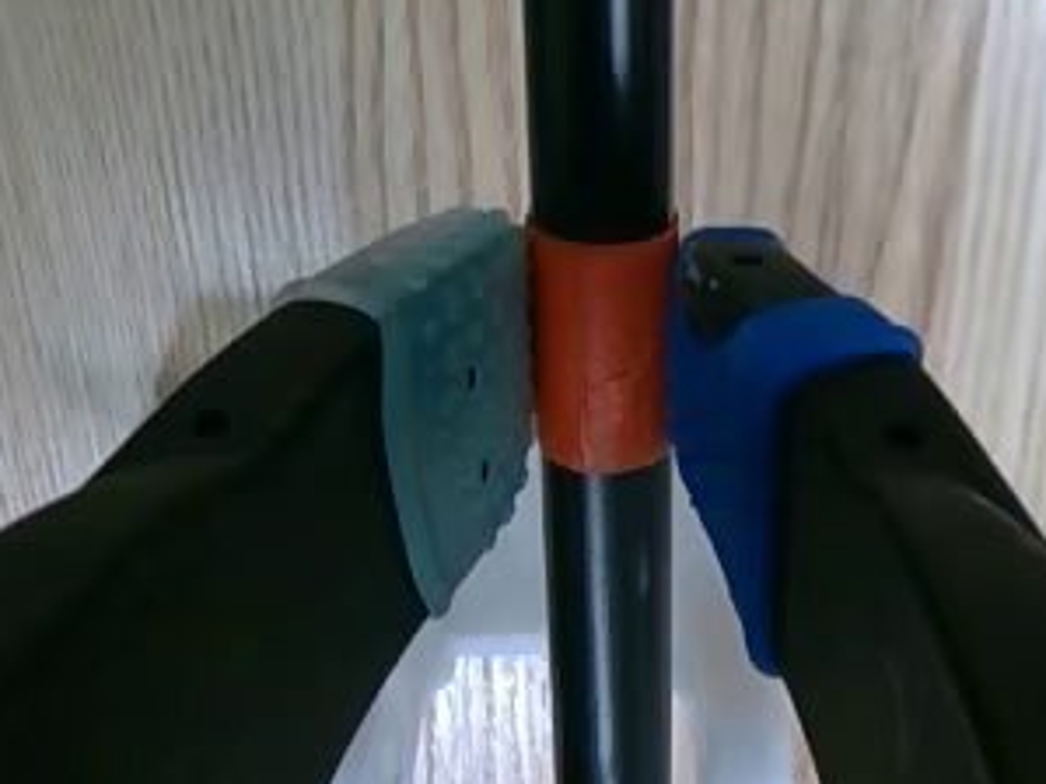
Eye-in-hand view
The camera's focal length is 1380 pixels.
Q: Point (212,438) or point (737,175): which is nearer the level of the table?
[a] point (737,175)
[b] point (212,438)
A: a
